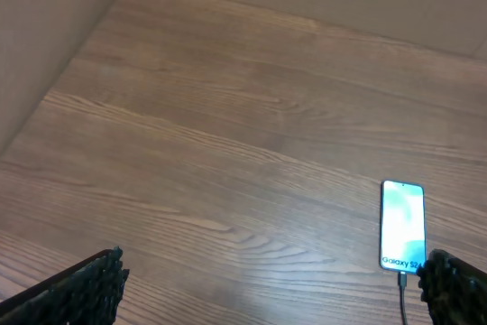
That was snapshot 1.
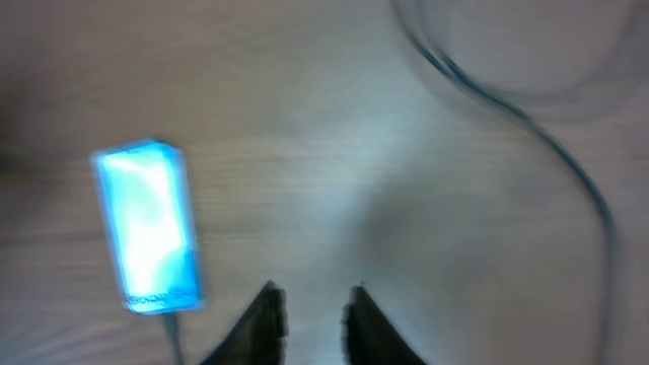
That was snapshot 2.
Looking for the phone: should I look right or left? Left.
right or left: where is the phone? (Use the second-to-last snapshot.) Right.
